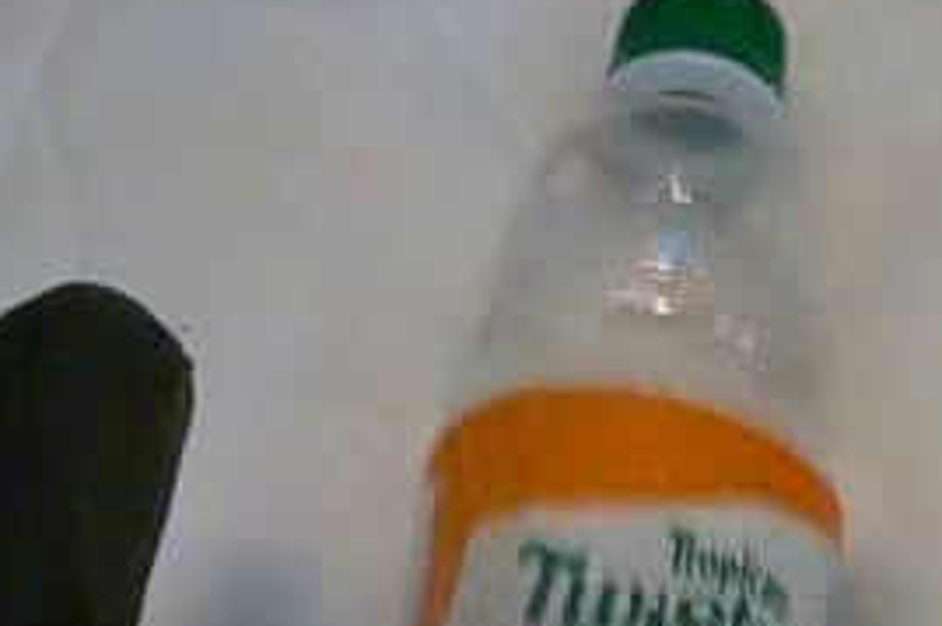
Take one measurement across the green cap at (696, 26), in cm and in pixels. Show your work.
True span ≈ 2.9 cm
Edges: (623, 16), (786, 40)
Apparent span = √((786 − 623)² + (40 − 16)²) = 165 px
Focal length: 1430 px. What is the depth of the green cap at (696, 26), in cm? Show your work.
Distance = focal length × true span ÷ apparent span = 1430 × 2.9 ÷ 165 = 25.1 cm
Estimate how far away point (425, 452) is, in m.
0.228
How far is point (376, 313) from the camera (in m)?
0.239
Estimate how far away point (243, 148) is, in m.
0.253
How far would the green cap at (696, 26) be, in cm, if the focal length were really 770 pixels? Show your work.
Distance = focal length × true span ÷ apparent span = 770 × 2.9 ÷ 165 = 13.5 cm
